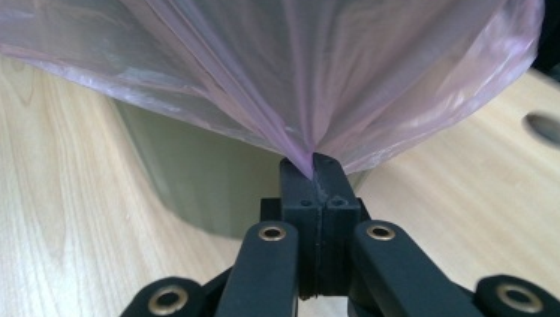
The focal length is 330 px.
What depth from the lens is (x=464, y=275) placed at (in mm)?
195

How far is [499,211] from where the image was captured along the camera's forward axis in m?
0.230

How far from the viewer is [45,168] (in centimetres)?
21.1

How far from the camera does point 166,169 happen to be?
0.729 feet

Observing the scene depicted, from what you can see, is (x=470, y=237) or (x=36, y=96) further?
(x=36, y=96)

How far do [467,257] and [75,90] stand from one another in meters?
0.312

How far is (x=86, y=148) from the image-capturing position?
8.84 inches

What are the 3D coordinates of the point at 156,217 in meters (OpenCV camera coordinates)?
(-0.075, 0.036, 0.198)

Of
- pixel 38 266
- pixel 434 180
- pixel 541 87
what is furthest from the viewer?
pixel 541 87

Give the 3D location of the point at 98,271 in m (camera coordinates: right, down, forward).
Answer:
(-0.097, 0.061, 0.174)

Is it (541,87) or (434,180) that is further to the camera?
(541,87)

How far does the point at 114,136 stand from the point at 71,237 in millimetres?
79

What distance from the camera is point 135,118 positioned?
24.9 centimetres

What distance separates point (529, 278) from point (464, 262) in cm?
4.0

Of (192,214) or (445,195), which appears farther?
(445,195)

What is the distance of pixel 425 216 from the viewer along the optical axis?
221 millimetres

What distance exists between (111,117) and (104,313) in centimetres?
14.3

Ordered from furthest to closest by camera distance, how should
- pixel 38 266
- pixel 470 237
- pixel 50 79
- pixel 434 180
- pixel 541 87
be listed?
pixel 541 87 → pixel 50 79 → pixel 434 180 → pixel 470 237 → pixel 38 266

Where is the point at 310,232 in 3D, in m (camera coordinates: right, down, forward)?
(0.008, 0.019, 0.081)

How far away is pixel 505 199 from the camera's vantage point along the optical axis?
23.8 cm

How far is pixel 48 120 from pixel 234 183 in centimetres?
14.7

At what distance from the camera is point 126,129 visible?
0.792 ft

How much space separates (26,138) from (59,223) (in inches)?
3.13
